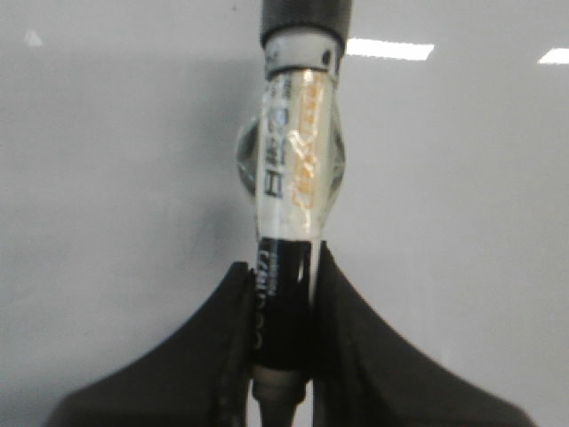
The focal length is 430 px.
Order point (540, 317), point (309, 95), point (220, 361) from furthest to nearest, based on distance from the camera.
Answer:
point (540, 317)
point (309, 95)
point (220, 361)

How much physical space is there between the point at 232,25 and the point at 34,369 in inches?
6.40

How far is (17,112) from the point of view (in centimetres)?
15.7

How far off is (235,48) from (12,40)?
0.249ft

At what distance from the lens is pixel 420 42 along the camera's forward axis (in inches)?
6.49

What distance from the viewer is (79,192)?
0.168 meters

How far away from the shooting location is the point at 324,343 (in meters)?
0.095

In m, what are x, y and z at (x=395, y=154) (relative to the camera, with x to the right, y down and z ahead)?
(0.044, -0.016, 0.176)

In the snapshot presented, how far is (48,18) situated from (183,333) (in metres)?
0.125

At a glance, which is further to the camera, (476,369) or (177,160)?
(476,369)

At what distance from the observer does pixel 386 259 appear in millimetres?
187

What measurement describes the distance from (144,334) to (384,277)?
10.6 centimetres

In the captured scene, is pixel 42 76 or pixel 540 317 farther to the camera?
pixel 540 317

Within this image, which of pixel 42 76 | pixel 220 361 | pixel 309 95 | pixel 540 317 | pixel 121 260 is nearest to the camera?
pixel 220 361

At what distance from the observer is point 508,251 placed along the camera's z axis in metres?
0.191

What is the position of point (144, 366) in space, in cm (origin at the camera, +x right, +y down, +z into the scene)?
(-2.2, 2.7, 6.9)

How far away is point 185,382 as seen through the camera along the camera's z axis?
63 millimetres

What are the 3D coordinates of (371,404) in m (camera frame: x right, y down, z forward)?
(0.013, 0.031, 0.064)

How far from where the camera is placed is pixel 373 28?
0.162 m

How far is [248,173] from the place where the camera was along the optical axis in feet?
0.377

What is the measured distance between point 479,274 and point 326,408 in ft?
0.430

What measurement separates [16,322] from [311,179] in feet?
0.487

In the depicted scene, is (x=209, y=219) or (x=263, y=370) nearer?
(x=263, y=370)
